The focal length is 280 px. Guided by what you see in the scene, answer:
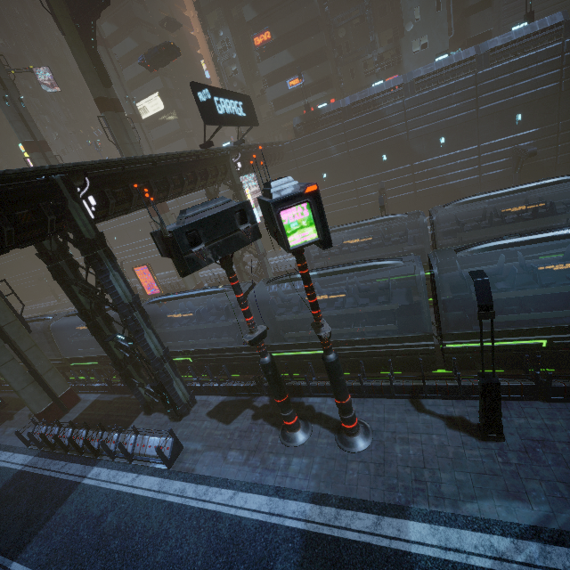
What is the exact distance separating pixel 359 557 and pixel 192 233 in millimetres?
9835

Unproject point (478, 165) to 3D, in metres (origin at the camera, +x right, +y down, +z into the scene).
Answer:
(19.29, -11.93, 28.38)

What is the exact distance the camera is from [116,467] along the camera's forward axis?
13070mm

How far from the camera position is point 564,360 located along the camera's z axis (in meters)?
10.6

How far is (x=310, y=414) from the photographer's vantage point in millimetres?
12414

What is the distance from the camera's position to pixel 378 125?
29125 millimetres

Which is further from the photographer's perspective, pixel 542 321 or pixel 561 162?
pixel 561 162

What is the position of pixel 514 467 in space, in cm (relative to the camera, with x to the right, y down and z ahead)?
(681, 541, 846)

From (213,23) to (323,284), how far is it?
42.2 meters

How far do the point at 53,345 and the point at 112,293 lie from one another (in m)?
18.3

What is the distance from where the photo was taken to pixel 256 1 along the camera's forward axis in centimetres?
3500

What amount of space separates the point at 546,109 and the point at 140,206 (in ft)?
112

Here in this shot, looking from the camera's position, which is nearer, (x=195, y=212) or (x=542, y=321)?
(x=195, y=212)

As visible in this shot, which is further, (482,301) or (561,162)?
(561,162)

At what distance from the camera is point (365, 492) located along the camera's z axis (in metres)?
9.06

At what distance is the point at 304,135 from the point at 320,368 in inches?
1077

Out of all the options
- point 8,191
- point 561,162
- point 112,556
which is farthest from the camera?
point 561,162

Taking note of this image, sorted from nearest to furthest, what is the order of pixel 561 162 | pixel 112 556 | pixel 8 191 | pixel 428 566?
pixel 428 566 → pixel 8 191 → pixel 112 556 → pixel 561 162

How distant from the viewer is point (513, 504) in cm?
771

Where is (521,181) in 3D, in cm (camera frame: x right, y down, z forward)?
(2321, -1018, 2797)

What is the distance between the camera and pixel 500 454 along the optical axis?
8867 millimetres

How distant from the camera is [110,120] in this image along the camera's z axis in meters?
24.0

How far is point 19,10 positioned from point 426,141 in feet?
258
